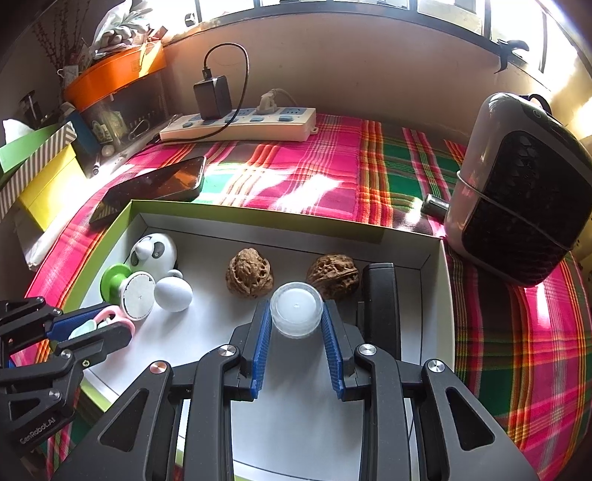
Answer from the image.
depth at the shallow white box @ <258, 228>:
15.0 cm.
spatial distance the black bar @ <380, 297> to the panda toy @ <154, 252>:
14.8 cm.
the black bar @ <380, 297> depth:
10.7 cm.
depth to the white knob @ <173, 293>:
12.0 cm.
